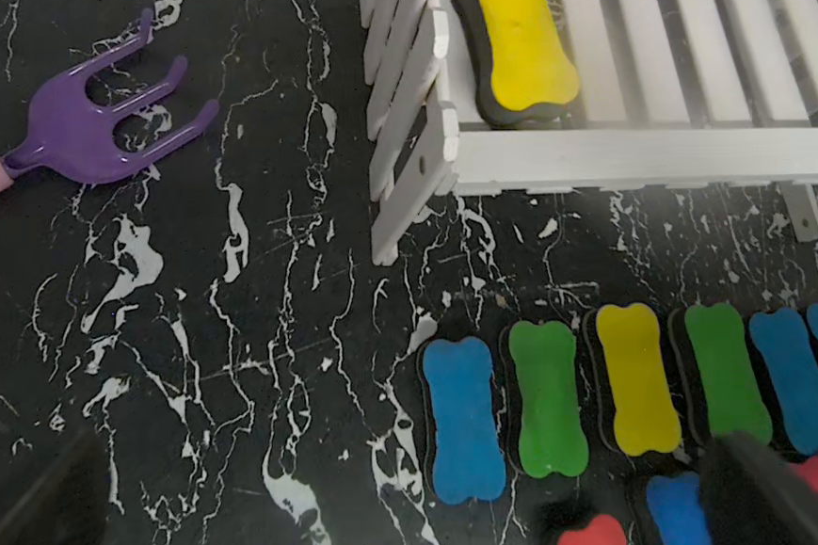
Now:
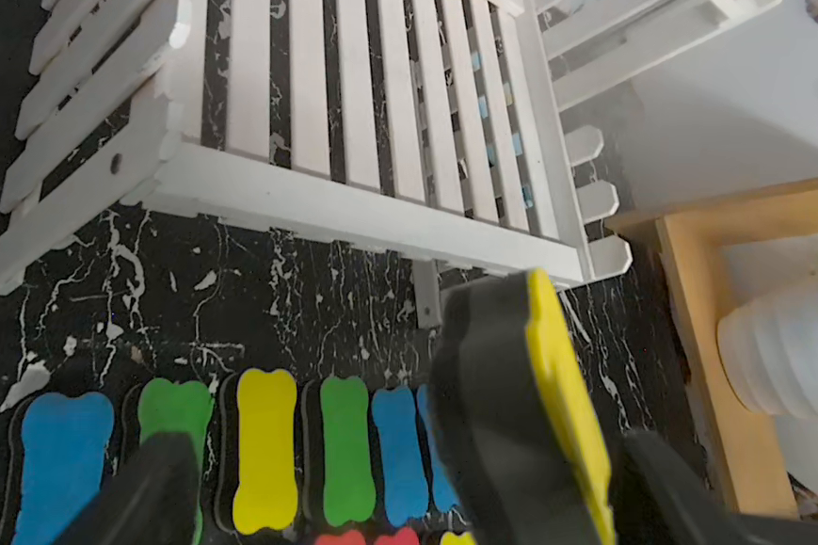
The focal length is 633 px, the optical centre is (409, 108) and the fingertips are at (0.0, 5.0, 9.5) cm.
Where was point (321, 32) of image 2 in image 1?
out of view
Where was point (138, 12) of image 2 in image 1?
[415, 24]
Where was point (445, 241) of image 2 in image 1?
[788, 161]
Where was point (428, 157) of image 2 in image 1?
[749, 66]
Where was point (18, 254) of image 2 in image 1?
[389, 233]
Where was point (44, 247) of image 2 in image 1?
[406, 223]
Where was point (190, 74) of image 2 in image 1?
[461, 72]
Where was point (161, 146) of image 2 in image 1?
[445, 149]
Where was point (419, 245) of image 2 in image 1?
[752, 172]
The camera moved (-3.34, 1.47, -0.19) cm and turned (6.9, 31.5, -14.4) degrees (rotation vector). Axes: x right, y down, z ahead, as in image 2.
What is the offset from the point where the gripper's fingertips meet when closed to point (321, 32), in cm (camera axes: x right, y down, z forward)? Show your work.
Same point in image 1: out of view, so can't triangulate
Depth ≈ 30.4 cm
Right of the camera ≈ -4.2 cm
Down from the camera ≈ -3.4 cm
From the fingertips = (right, down, depth) - fingertips = (-4.2, -3.4, 30.4) - (0.0, 5.0, 9.5) = (-4.2, -8.4, 20.9) cm
Would closing now pinch that exact spot? no
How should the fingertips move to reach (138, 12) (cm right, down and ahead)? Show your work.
Same point in image 1: (415, 24)
Lens distortion: small
With the camera's turn undone = (415, 24) rotated by (-6.9, -31.5, 14.4) degrees = (51, 51)
Shift in x = 51 - 138 = -87 px
Pixels from centre = 51 - 409 = -358 px
Depth = (focal length * move right - pixels from centre * move ahead) / shift = (633 * (-3.34) - (-358) * (-0.19)) / (-87) = (-2114.22 - 68.02) / (-87) = -2182.24 / (-87) = 25.1 cm
Right of the camera ≈ -10.7 cm
Down from the camera ≈ -3.5 cm
From the fingertips = (right, down, depth) - fingertips = (-10.7, -3.5, 25.1) - (0.0, 5.0, 9.5) = (-10.7, -8.5, 15.6) cm
Would closing now pinch that exact spot? no
